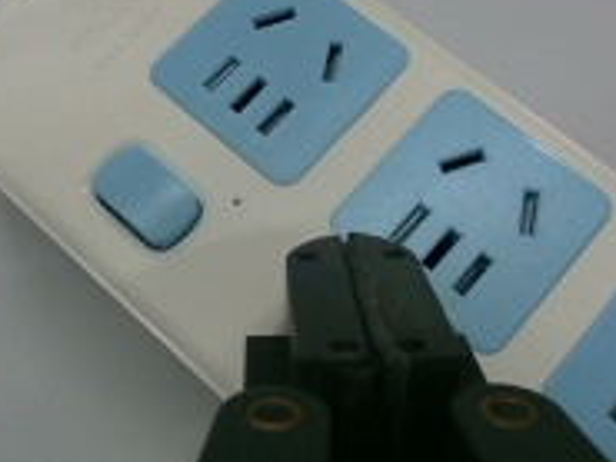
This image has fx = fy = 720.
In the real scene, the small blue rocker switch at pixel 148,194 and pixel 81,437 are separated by 5.2 centimeters, point to point.
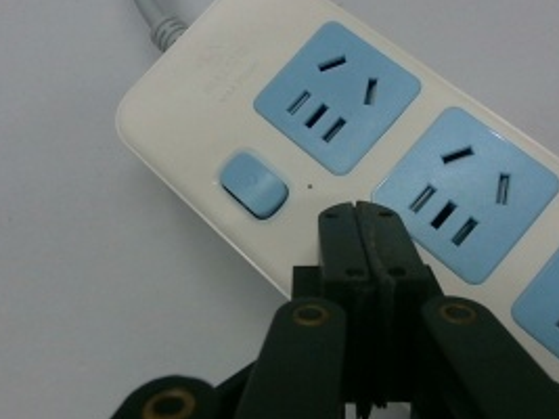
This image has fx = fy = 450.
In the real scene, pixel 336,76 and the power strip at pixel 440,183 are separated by 4.1 centimeters, point to point.
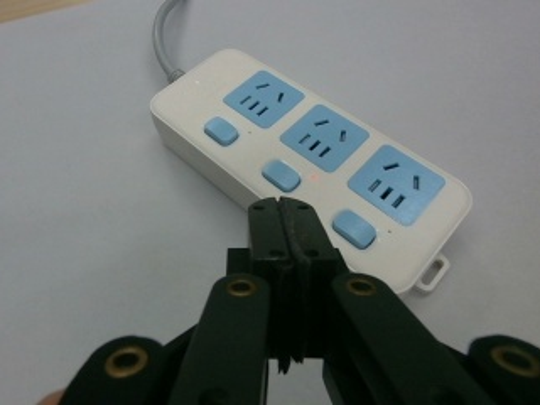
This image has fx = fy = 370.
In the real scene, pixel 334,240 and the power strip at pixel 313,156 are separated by 4.5 centimeters, point to point.
